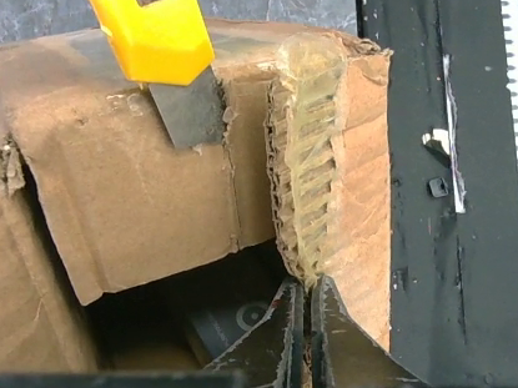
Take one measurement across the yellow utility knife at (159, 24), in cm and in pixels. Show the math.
Actual size ≈ 1.9 cm
Endpoints: (112, 46), (197, 7)
Size in the image = √((197 − 112)² + (46 − 7)²) = 94 px
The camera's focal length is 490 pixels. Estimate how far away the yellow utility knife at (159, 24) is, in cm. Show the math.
Distance from the camera = focal length × actual size / size in the image = 490 × 1.9 / 94 = 9.9 cm
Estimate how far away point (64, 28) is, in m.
0.379
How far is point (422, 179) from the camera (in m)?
0.383
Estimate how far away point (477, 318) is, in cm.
37.8
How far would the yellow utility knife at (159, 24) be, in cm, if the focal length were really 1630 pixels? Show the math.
Distance from the camera = focal length × actual size / size in the image = 1630 × 1.9 / 94 = 32.9 cm
